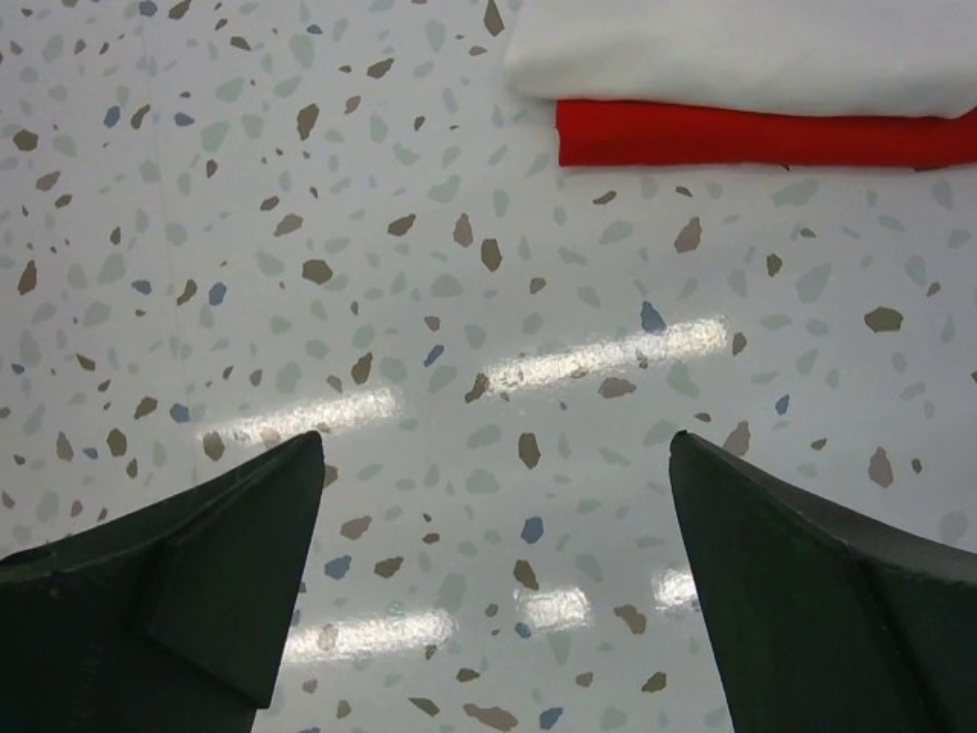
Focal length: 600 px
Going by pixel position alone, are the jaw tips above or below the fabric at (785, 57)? below
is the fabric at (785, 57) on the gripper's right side yes
